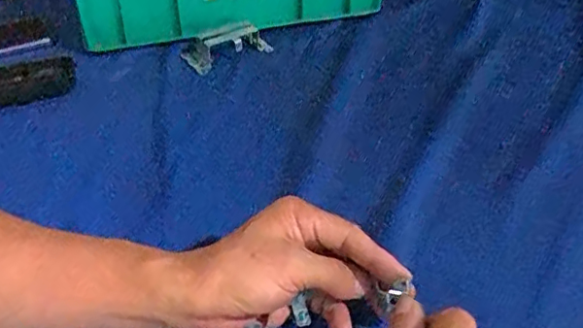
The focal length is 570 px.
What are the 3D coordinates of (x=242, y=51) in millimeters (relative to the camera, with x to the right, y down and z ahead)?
(-60, -138, 699)

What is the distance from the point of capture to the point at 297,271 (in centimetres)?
33.8

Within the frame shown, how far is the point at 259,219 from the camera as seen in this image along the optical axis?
0.355m

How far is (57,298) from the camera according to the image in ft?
1.167

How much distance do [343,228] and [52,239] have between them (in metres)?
0.193

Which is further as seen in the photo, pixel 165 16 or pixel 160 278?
pixel 165 16

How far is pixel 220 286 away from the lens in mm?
333

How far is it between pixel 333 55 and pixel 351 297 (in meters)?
0.412

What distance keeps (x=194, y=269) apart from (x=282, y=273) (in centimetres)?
5.4

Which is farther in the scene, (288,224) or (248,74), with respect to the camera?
(248,74)

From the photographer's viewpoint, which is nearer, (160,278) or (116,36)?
(160,278)

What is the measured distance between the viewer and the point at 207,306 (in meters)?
0.334

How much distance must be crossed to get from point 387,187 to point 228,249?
1.201 ft

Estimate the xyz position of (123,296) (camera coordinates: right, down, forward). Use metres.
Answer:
(-0.103, 0.082, 0.350)

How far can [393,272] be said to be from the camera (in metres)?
0.352

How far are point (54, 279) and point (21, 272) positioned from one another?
0.072 ft

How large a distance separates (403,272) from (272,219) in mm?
87

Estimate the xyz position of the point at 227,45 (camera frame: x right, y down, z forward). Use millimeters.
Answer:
(-77, -145, 691)

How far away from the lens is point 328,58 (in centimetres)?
71.0

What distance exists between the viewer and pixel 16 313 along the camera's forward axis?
0.354 meters

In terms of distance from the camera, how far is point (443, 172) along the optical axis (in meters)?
0.581
